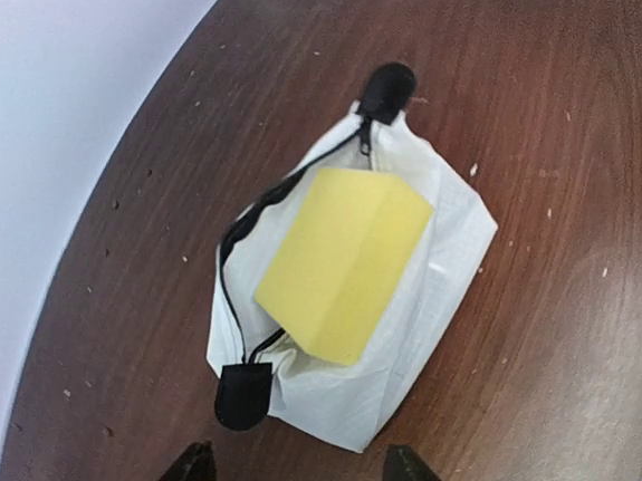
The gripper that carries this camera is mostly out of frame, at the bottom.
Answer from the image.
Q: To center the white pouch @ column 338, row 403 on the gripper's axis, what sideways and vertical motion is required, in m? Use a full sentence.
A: To center the white pouch @ column 338, row 403 on the tool axis, the gripper moves 0.020 m right and 0.053 m down.
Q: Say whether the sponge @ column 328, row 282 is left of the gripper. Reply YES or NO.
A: NO
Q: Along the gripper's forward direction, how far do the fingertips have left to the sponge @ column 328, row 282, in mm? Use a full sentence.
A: To be level with the sponge @ column 328, row 282, the gripper must still advance 89 mm.
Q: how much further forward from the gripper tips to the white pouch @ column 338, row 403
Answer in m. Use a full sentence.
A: Counting only the direction the gripper points, the white pouch @ column 338, row 403 is ahead of the jaw tips by 0.077 m.
